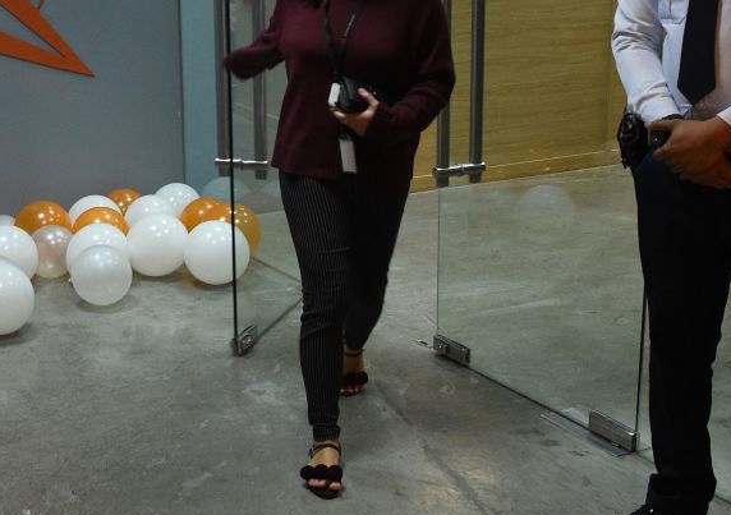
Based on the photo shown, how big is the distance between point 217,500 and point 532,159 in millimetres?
1423

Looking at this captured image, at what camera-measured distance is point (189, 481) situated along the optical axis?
2.92 metres

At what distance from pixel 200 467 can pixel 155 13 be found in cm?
291

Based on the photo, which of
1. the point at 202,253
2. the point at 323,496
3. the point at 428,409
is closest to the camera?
the point at 323,496

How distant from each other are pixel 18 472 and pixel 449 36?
5.49 ft

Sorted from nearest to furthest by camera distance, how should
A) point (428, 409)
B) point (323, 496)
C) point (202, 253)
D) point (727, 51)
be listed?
1. point (727, 51)
2. point (323, 496)
3. point (428, 409)
4. point (202, 253)

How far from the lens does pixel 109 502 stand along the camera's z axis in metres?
2.80

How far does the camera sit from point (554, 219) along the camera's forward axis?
3.38m

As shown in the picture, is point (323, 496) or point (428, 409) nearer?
point (323, 496)

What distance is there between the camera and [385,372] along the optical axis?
12.0 feet

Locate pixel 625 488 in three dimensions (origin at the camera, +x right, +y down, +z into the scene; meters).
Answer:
(0.66, 0.59, 2.91)

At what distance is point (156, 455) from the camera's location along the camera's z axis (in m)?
3.06

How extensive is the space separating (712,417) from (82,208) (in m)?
2.85

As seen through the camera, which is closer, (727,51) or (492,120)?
(727,51)

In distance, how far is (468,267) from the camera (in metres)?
3.66

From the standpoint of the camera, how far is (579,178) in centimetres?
329

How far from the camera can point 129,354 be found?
378cm

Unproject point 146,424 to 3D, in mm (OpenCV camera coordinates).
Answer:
(-661, 504, 3242)

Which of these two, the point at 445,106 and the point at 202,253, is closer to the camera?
the point at 445,106

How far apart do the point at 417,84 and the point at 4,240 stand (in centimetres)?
211

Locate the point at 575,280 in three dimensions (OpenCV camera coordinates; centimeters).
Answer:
(63, 7, 335)

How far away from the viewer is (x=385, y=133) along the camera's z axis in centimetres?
273

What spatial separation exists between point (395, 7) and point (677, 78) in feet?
2.66
